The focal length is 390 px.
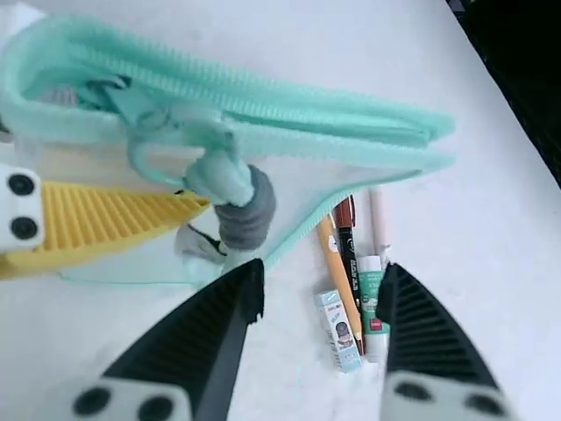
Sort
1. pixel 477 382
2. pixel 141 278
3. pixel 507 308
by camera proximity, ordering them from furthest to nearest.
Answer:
pixel 507 308 > pixel 141 278 > pixel 477 382

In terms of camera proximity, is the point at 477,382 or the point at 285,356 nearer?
the point at 477,382

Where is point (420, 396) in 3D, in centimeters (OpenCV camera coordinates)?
(2.5, 3.6, 7.6)

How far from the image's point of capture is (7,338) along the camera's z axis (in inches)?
9.54

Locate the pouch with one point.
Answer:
[289, 115]

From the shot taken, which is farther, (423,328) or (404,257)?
(404,257)

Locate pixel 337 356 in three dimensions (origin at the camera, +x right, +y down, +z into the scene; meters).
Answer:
(0.040, 0.119, 0.323)

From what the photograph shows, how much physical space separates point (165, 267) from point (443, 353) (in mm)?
236

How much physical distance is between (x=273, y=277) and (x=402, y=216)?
0.452 feet

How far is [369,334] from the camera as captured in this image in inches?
13.07

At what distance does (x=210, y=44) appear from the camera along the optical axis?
0.338 m

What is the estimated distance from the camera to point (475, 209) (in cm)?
40.1

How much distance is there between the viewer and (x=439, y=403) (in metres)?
0.075

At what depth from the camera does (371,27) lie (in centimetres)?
40.6

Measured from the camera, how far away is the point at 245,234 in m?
0.122

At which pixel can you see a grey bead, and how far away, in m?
[246,211], 0.117 m

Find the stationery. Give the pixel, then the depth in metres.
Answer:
[355,281], 0.343 metres

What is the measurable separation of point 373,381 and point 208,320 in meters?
0.281

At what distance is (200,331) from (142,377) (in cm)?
2.0

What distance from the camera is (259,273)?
0.438 feet
